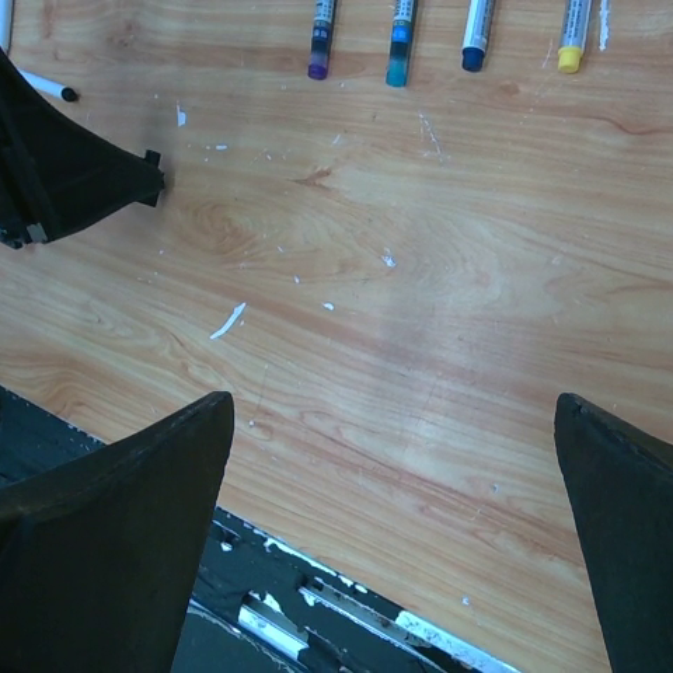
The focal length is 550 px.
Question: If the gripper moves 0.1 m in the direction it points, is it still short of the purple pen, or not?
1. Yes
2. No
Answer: 1

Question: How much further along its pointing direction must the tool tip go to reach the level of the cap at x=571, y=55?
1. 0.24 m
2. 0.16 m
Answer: 2

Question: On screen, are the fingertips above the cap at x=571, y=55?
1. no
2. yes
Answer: 1

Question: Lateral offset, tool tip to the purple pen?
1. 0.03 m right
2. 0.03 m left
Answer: 2

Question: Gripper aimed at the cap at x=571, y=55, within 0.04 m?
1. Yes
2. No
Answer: 2

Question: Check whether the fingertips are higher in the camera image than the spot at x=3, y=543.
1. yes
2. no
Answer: 1

